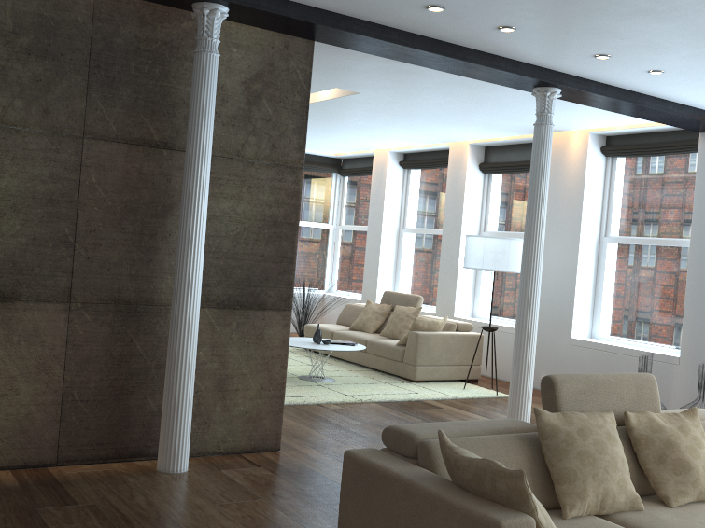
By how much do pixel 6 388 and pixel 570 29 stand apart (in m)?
4.12

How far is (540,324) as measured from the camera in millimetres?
9784

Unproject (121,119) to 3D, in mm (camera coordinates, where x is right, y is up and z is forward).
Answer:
(-1426, 892, 5096)

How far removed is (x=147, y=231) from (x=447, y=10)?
234cm

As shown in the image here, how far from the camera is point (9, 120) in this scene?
15.6 ft

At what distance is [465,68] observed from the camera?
6.23m

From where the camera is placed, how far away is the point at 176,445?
5.09 metres

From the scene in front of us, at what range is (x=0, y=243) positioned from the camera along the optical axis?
476 cm

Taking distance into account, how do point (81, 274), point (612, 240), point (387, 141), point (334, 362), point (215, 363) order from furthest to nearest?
point (387, 141), point (334, 362), point (612, 240), point (215, 363), point (81, 274)

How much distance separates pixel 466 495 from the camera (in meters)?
3.10

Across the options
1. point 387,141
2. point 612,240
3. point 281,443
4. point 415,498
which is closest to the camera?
point 415,498

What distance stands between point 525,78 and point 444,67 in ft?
2.16

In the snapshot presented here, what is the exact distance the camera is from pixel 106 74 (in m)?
5.03

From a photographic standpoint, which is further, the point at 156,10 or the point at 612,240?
the point at 612,240

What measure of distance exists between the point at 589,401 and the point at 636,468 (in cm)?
39

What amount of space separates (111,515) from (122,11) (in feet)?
9.72

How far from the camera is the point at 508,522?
9.35 feet

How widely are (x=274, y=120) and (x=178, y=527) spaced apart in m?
2.78

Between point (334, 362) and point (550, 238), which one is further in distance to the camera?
point (334, 362)

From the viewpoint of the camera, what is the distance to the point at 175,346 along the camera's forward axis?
16.7ft

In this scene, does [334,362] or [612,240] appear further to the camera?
[334,362]

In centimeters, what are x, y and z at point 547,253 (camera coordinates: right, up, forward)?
(229, 13, 975)

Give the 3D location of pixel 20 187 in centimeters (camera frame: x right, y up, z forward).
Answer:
(-194, 45, 480)
